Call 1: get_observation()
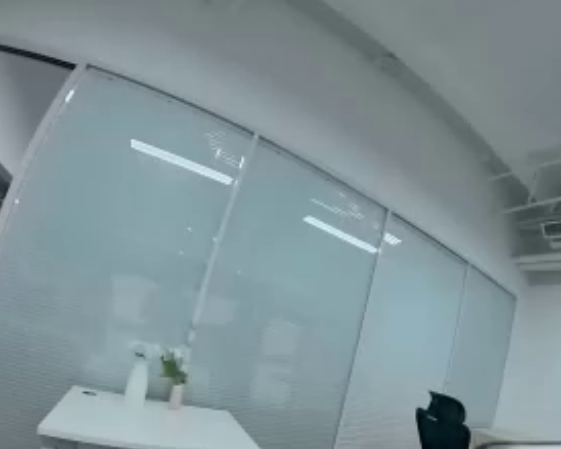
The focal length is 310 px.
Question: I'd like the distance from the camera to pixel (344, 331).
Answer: Approx. 6.3 ft

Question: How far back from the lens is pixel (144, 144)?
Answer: Approx. 5.7 ft

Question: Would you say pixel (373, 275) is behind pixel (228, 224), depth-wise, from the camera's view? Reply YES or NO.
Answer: YES

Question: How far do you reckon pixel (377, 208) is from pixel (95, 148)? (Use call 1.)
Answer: Approx. 5.9 ft

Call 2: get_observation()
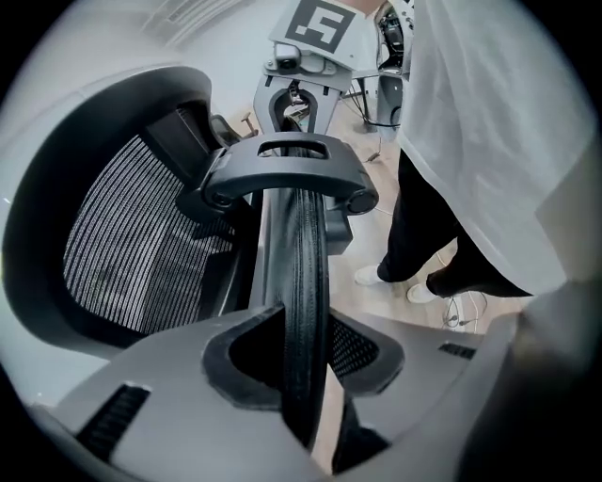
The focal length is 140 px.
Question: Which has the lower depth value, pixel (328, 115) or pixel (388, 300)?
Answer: Pixel (328, 115)

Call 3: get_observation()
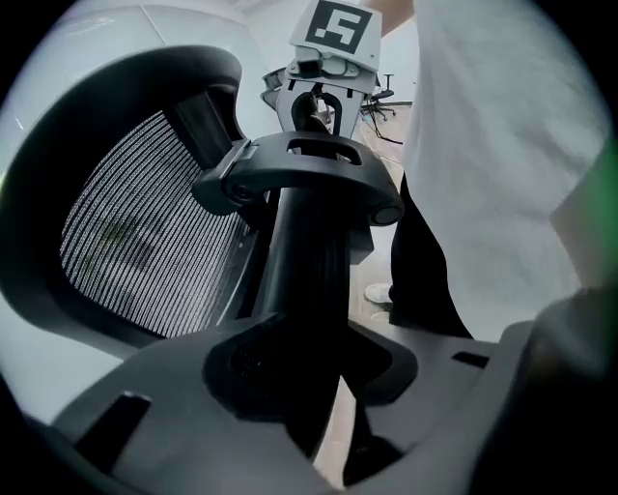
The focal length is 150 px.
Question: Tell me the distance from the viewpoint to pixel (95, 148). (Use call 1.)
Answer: Approx. 5.4 ft

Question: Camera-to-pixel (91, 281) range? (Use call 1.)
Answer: Approx. 4.8 ft

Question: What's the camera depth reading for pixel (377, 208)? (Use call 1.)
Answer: Approx. 7.4 ft

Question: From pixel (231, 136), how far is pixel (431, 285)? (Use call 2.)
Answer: Approx. 7.3 ft

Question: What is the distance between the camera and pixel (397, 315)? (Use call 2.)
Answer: Approx. 2.1 ft

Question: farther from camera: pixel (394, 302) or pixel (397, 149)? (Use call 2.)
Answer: Pixel (397, 149)

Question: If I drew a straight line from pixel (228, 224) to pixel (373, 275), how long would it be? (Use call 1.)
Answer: Approx. 3.4 ft

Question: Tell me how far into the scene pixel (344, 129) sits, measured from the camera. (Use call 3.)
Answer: Approx. 0.5 ft

